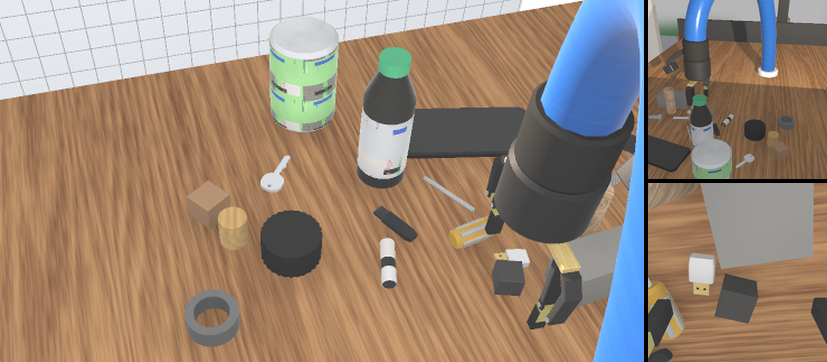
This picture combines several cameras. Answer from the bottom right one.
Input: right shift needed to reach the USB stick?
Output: No
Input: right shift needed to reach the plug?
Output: No
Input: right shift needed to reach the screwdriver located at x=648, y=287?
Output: No
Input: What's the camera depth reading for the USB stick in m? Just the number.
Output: 0.131
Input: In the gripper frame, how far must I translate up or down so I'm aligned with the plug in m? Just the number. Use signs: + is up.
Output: -0.073
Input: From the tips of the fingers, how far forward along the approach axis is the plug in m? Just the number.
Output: 0.015
